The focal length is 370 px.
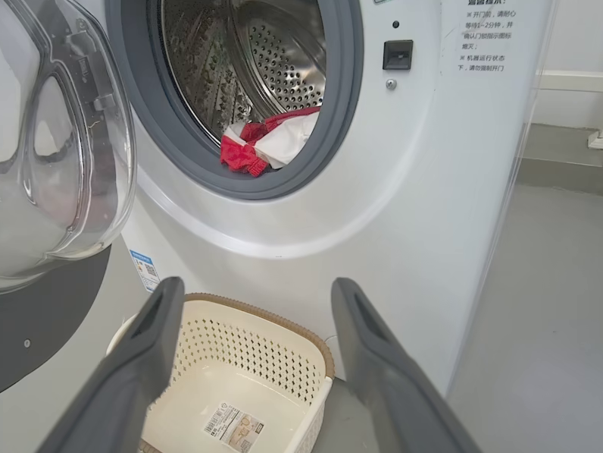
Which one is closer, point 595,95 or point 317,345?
point 317,345

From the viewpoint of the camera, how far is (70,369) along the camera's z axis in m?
0.603

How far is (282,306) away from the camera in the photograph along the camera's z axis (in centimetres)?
52.6

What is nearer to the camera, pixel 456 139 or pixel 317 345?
pixel 456 139

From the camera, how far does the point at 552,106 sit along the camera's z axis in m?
1.011

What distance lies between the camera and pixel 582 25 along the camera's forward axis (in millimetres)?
890

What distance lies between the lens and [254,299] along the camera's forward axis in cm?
55.1

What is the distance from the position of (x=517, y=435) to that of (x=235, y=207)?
463 mm

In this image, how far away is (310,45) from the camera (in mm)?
610

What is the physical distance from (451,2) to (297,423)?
50.5cm

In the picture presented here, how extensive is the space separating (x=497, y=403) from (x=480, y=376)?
4.1 centimetres

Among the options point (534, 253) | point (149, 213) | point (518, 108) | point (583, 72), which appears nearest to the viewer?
point (518, 108)

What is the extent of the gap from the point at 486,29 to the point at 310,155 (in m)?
0.179

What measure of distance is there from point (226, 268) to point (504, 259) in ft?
1.812

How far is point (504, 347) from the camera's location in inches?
24.26

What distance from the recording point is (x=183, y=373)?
22.84 inches

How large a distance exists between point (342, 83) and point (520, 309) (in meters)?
0.545

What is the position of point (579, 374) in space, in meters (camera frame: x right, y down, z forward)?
(0.391, 0.210, 0.573)

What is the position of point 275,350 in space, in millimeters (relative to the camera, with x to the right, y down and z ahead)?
(-39, 181, 536)

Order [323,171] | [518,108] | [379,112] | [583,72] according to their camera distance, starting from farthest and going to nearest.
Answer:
[583,72] → [323,171] → [379,112] → [518,108]

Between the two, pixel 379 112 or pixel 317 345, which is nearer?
pixel 379 112

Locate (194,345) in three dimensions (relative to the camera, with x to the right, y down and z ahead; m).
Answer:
(-0.175, 0.196, 0.585)

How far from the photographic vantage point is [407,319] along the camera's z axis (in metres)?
0.421
